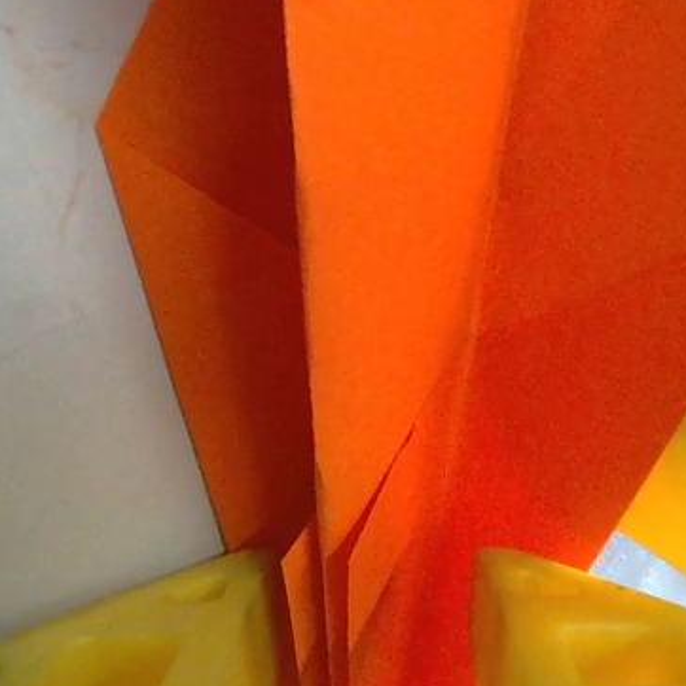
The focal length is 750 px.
- depth at the orange sheet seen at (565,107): 8.2 centimeters
- offset from gripper axis to the orange sheet: right: 2.1 centimeters, up: 5.7 centimeters
